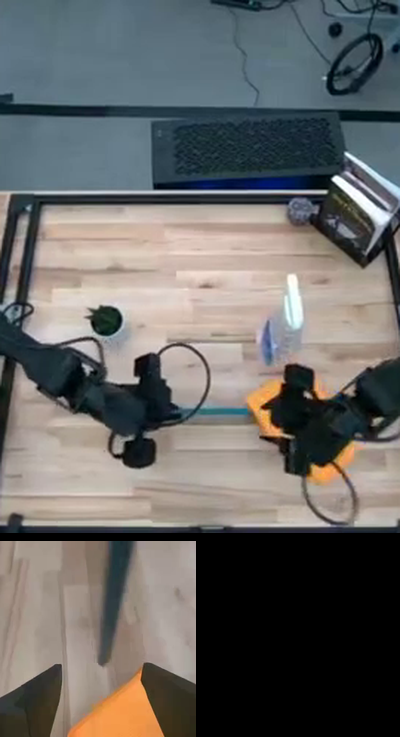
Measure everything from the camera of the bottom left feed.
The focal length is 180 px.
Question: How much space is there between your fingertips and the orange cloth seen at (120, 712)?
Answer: Approx. 9.7cm

